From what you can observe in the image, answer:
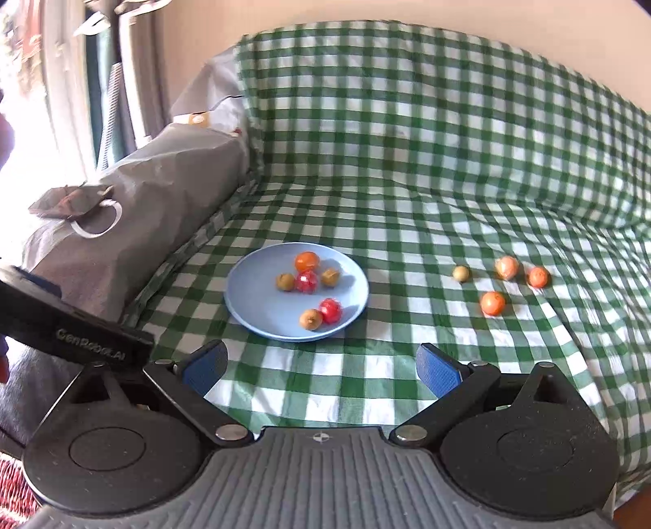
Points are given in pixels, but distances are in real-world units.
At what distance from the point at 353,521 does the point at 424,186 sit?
2.493 feet

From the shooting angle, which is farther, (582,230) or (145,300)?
(582,230)

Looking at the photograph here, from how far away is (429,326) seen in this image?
0.395 m

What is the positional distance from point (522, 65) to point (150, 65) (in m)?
1.148

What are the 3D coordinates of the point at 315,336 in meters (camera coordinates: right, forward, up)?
(-0.007, 0.351, -0.074)

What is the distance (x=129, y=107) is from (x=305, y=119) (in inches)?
23.04

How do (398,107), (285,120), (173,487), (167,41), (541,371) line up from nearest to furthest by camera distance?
1. (173,487)
2. (541,371)
3. (398,107)
4. (285,120)
5. (167,41)

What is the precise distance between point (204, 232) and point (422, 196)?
0.474 metres

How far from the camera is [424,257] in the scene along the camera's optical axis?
0.516 metres

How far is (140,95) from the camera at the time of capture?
70.6cm

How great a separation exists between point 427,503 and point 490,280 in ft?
1.676

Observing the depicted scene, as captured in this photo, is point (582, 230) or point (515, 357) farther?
point (582, 230)

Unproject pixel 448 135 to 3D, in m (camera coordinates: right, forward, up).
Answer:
(0.301, 0.631, 0.329)

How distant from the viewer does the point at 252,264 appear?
461 mm

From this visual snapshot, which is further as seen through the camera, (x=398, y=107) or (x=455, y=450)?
(x=398, y=107)

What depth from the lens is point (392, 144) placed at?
0.678 metres

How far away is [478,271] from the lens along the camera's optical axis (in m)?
0.487

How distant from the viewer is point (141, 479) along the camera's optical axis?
0.038 metres

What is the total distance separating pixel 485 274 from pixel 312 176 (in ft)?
1.521

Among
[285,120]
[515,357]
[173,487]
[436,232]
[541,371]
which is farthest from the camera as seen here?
[285,120]

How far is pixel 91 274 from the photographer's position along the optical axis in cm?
29.7

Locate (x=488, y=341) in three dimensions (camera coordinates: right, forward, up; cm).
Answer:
(23.1, 37.0, -9.4)

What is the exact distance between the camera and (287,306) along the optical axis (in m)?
0.417
